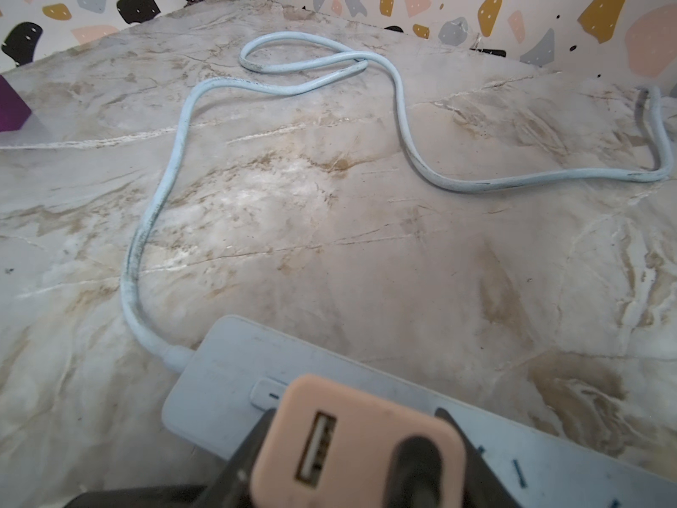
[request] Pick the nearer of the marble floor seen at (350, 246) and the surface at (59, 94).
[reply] The marble floor seen at (350, 246) is nearer.
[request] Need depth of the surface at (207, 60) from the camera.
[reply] 0.335 m from the camera.
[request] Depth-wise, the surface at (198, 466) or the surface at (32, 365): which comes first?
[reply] I'd say the surface at (198, 466).
